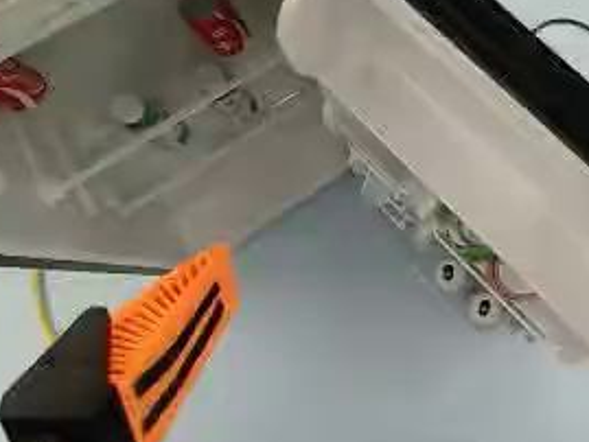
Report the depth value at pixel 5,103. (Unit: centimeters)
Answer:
In camera coordinates, pixel 5,103 has a depth of 77.4cm.
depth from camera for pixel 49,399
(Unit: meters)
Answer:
Pixel 49,399 lies at roughly 0.133m from the camera.
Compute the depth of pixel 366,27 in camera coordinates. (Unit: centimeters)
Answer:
Relative to the camera, pixel 366,27 sits at a depth of 40.6cm.
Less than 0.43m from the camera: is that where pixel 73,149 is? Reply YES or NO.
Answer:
NO
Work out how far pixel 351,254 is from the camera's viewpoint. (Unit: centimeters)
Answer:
Pixel 351,254 appears at a camera distance of 107.4cm.
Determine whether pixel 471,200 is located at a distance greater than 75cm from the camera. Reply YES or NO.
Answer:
NO
